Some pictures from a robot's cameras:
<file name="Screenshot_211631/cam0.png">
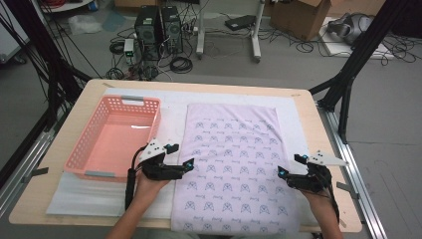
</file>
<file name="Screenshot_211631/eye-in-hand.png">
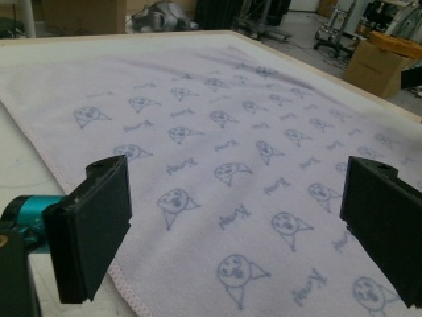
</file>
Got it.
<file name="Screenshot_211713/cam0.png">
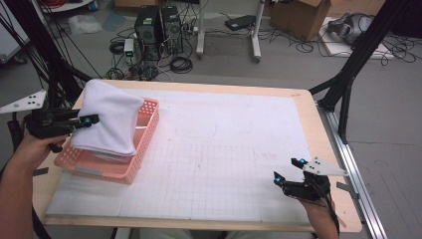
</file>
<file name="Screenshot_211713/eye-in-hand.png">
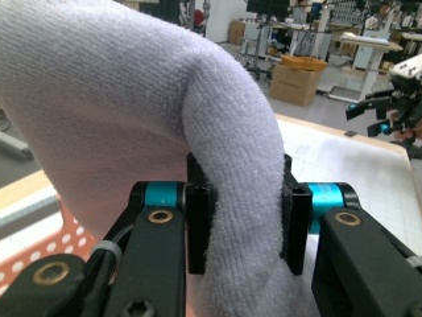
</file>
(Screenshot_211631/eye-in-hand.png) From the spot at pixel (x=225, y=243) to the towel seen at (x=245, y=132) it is 13.3 centimetres.
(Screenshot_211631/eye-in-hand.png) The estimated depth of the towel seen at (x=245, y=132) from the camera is 27.9 centimetres.
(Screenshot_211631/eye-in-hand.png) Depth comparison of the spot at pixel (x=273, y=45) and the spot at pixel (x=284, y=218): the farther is the spot at pixel (x=273, y=45).
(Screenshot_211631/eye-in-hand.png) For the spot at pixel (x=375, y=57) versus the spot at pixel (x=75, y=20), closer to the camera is the spot at pixel (x=75, y=20).
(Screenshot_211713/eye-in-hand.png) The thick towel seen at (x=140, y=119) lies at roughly 8.8 centimetres from the camera.
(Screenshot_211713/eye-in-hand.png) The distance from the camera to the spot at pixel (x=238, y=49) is 485.6 centimetres.
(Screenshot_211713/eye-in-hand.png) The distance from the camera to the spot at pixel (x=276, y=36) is 412.4 centimetres.
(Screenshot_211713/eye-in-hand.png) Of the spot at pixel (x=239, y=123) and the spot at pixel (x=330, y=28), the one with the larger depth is the spot at pixel (x=330, y=28).
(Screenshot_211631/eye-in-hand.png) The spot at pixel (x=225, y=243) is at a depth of 17.2 centimetres.
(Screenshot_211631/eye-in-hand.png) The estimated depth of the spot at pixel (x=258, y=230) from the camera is 18.6 centimetres.
